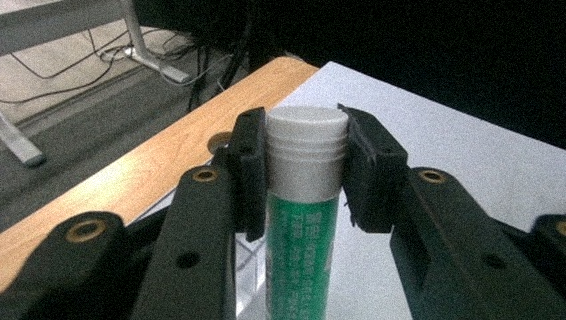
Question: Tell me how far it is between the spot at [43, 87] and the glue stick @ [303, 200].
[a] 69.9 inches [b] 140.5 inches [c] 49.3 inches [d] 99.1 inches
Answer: a

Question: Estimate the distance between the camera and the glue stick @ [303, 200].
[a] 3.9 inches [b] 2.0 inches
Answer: a

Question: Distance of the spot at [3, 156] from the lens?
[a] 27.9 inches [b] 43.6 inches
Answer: b

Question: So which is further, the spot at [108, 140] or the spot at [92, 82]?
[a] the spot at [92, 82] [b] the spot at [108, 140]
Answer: a

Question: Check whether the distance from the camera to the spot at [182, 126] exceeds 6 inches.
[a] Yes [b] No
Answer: a

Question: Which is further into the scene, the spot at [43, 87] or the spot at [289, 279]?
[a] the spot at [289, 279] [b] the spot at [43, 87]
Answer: b

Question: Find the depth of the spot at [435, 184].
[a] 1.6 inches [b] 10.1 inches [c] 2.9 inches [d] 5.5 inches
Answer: c

